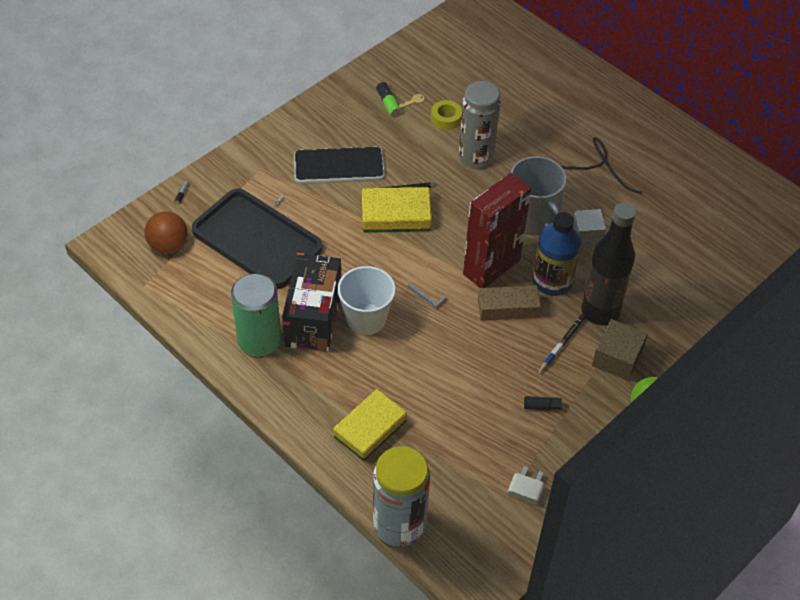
What's the z-distance of the surface at (256, 430) from the camera? Round it.
About 6 ft
How much further away from here is the surface at (519, 143) than the bottle located at (610, 269)? Round it.
About 1 ft
Less than 4.5 ft between the lens and the pencil located at (563, 341)?
No
Which one is less deep in the scene, the surface at (297, 174) or the surface at (632, 219)?
The surface at (632, 219)
I want to know how far the phone located at (338, 165) is from the camera. Round it.
About 7 ft
what is distance of the box located at (312, 302) to the camera
Round it.
About 6 ft
how far away is the surface at (588, 343) from the camera in this shot
Round it.
About 6 ft
The surface at (324, 263) — depth? Round it.
About 6 ft
